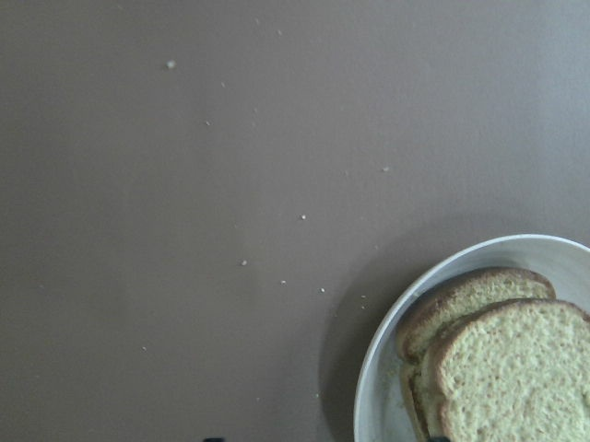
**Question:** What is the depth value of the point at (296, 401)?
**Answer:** It's 24.8 centimetres away.

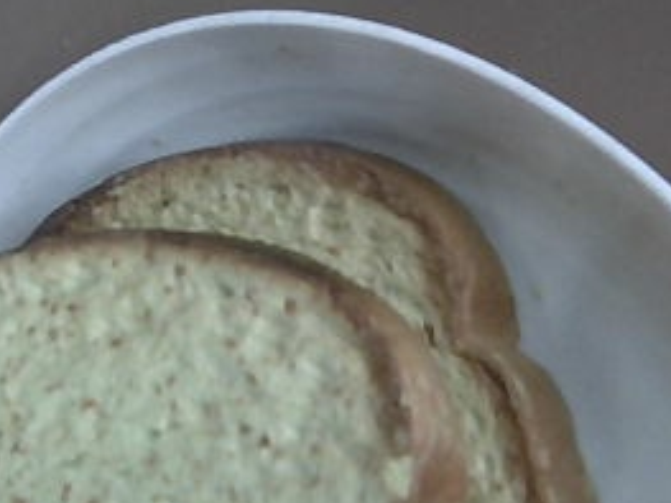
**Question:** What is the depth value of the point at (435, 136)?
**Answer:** It's 18.4 centimetres away.

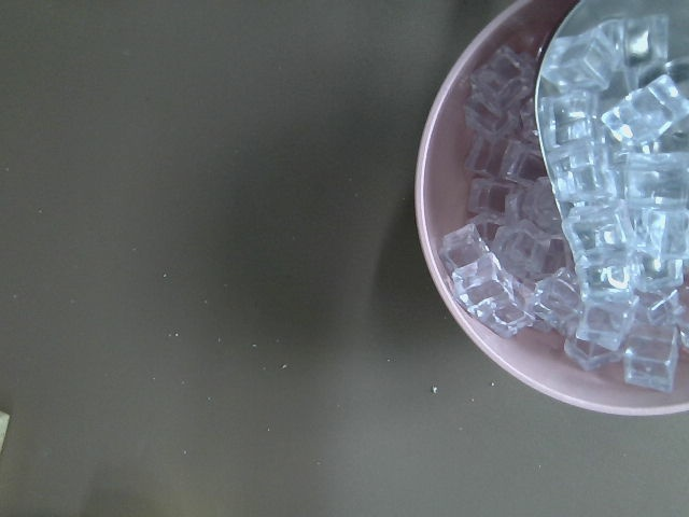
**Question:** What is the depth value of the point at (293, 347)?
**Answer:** It's 32.6 centimetres away.

